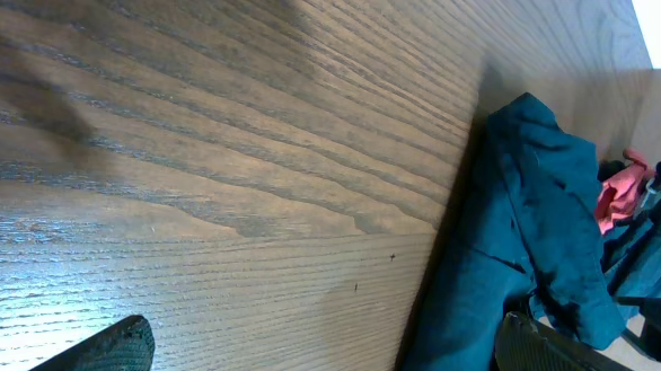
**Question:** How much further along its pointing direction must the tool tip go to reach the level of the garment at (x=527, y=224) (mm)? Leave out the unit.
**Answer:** 183

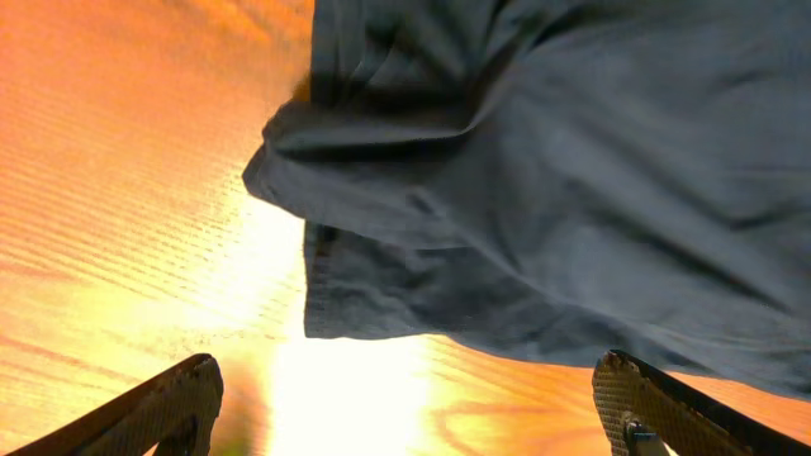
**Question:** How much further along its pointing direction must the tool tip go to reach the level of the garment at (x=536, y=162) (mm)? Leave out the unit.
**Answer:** 175

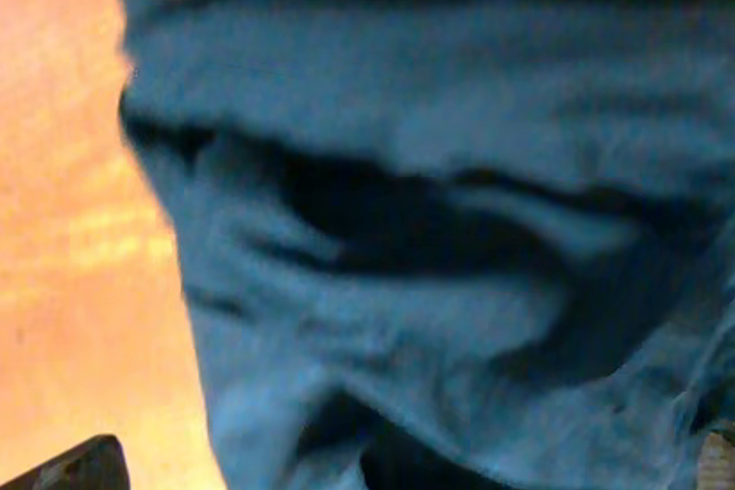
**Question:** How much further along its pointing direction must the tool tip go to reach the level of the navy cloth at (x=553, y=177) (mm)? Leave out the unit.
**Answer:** 113

